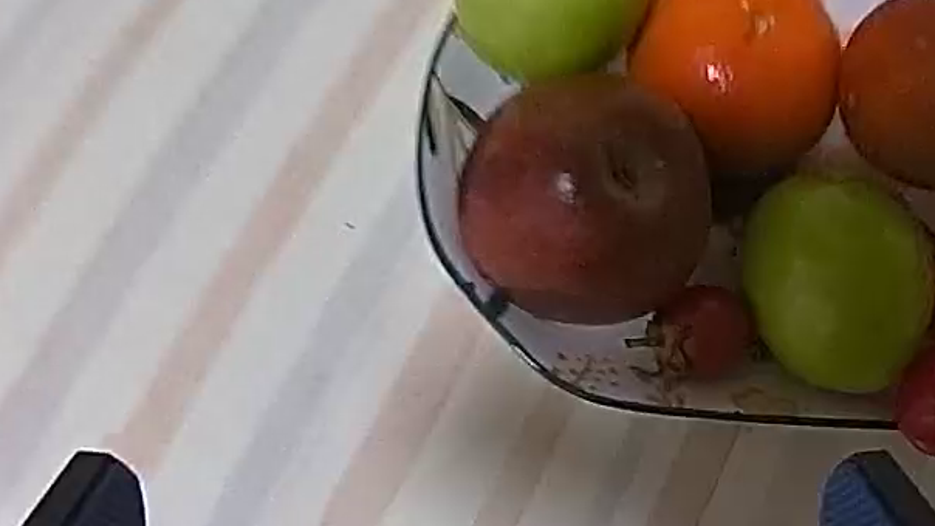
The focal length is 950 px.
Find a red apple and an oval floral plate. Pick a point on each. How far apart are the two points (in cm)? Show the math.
Red apple: at (587, 183), depth ~ 22.0 cm
Oval floral plate: at (604, 364), depth ~ 24.9 cm
Gap in the image plane ~ 4.8 cm
Depth gap = 24.9 - 22.0 = 2.9 cm
Straight-line distance = sqrt(gap in the image plane**2 + depth gap**2) = sqrt(4.8**2 + 2.9**2) = 5.6 cm
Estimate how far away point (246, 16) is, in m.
0.312
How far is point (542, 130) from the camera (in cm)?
22.6
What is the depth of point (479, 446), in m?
0.261
